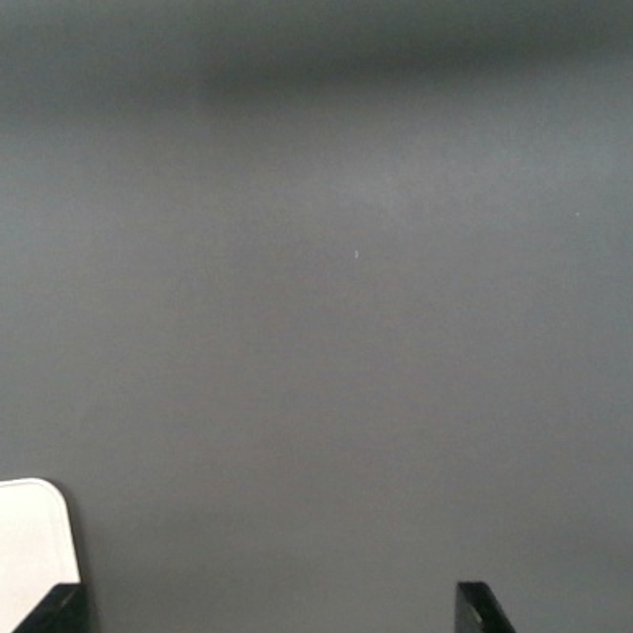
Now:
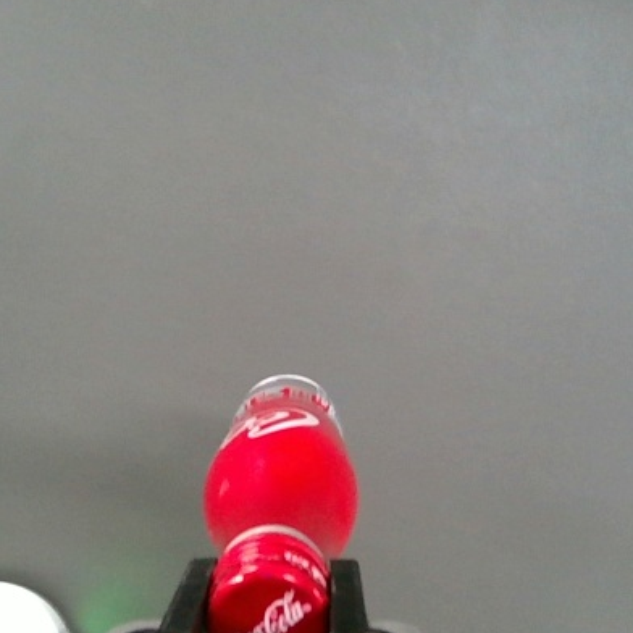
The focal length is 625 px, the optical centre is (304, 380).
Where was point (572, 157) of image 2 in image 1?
out of view
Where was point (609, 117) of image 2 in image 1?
out of view
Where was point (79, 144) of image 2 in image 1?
[364, 394]
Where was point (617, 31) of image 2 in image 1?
out of view
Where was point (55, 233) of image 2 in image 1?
[363, 470]
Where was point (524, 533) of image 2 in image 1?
out of view
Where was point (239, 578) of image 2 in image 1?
moved
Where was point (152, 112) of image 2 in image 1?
[415, 349]
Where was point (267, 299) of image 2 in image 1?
[551, 463]
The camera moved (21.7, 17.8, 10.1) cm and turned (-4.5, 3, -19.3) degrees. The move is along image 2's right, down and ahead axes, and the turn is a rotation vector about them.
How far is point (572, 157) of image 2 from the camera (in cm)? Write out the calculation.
In image 1: out of view, so can't triangulate
Depth ≈ 52.5 cm
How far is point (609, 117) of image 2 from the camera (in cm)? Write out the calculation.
In image 1: out of view, so can't triangulate
Depth ≈ 51.8 cm
